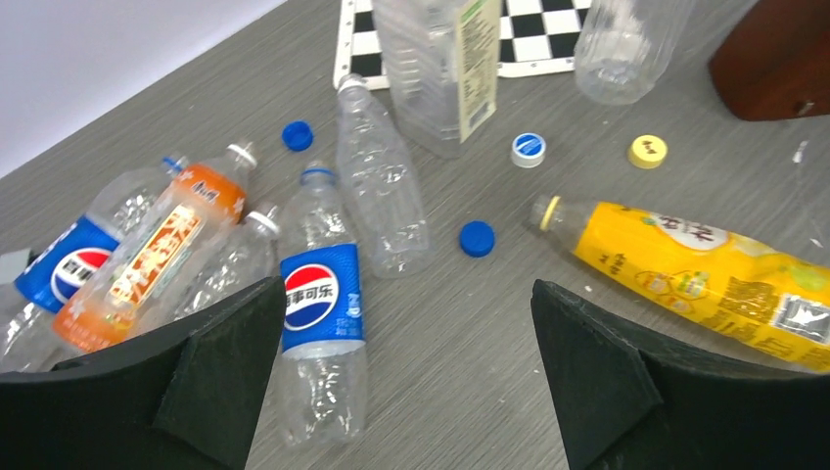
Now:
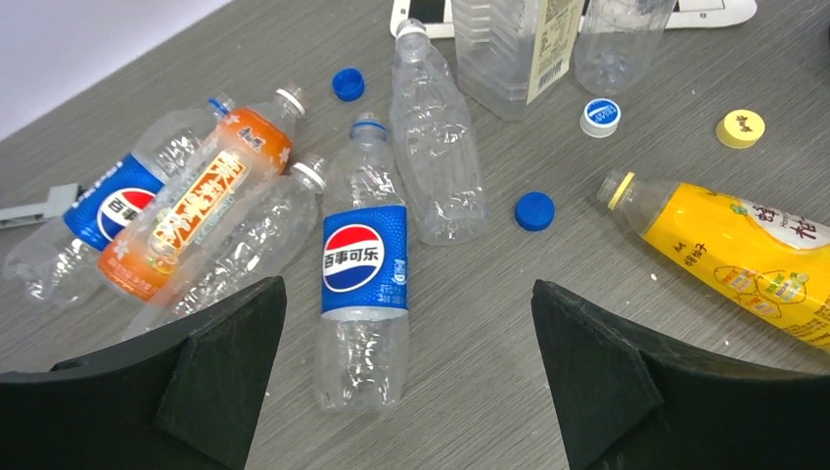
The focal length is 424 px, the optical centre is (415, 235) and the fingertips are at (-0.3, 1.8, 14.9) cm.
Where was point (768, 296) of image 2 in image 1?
[681, 294]
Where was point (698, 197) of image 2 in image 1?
[613, 213]
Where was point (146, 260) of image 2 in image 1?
[103, 318]
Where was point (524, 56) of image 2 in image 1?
[451, 101]
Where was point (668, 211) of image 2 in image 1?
[591, 227]
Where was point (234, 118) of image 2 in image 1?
[187, 175]
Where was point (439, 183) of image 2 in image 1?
[386, 220]
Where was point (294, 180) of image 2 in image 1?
[249, 228]
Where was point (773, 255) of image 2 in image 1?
[680, 257]
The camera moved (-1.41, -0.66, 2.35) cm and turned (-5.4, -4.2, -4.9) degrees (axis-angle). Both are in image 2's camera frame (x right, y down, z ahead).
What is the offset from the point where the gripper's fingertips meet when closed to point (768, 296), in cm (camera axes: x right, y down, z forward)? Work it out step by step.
Match in image 1: (681, 294)
Lens distortion: small
Without the rotation = (681, 294) rotated by (5.4, 4.2, 4.9) degrees = (718, 280)
Parallax in x = 718 - 768 = -50 px
Pixels from centre = 718 - 415 = 303 px
Depth = (focal length * move right - pixels from centre * move ahead) / parallax = (424 * (-1.41) - 303 * 2.35) / (-50) = (-597.84 - 712.05) / (-50) = -1309.89 / (-50) = 26.2 cm
Right of the camera: about 22.2 cm
Down from the camera: about 3.8 cm
From the fingertips = (right, down, depth) - fingertips = (22.2, 3.8, 26.2) - (-0.3, 1.8, 14.9) = (22.5, 2.0, 11.3) cm
If I closed now, would that point be between the fingertips? no
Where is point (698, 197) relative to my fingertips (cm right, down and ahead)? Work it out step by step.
Match in image 1: (613, 213)
Lens distortion: small
Without the rotation = (613, 213) rotated by (5.4, 4.2, 4.9) degrees = (657, 190)
Parallax in x = 657 - 698 = -41 px
Pixels from centre = 657 - 415 = 242 px
Depth = (focal length * move right - pixels from centre * move ahead) / parallax = (424 * (-1.41) - 242 * 2.35) / (-41) = (-597.84 - 568.7) / (-41) = -1166.54 / (-41) = 28.5 cm
Right of the camera: about 19.3 cm
Down from the camera: about -2.6 cm
From the fingertips = (right, down, depth) - fingertips = (19.3, -2.6, 28.5) - (-0.3, 1.8, 14.9) = (19.6, -4.4, 13.6) cm
If I closed now, would that point be between the fingertips? no
